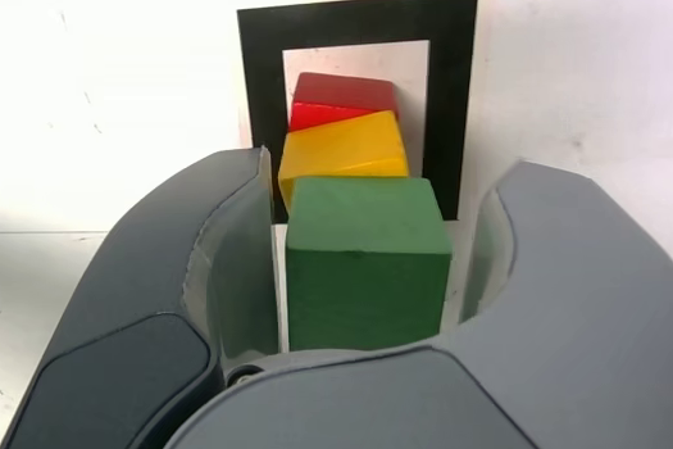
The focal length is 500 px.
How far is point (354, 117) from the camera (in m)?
0.185
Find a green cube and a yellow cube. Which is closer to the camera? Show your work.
Green cube: at (358, 304), depth ≈ 12.2 cm
Yellow cube: at (363, 146), depth ≈ 16.3 cm
Compare the depths: 12.2 < 16.3
Closer to the camera: green cube
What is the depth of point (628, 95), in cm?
20.8
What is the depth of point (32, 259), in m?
0.295
